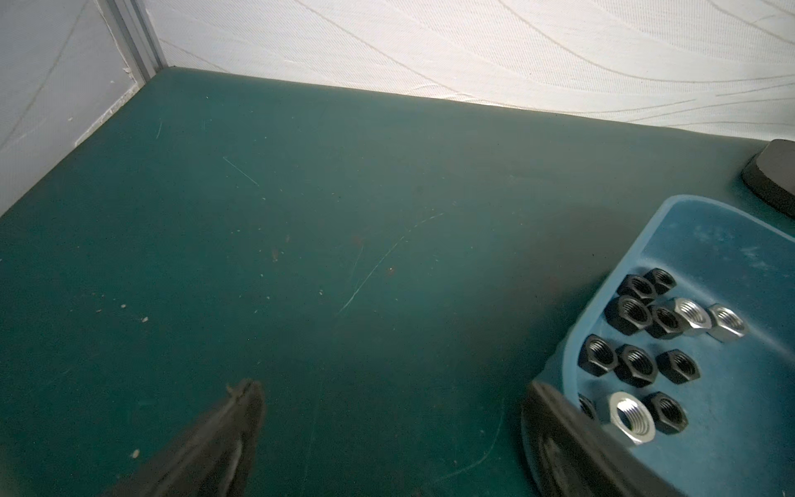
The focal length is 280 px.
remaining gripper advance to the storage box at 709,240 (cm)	12.5
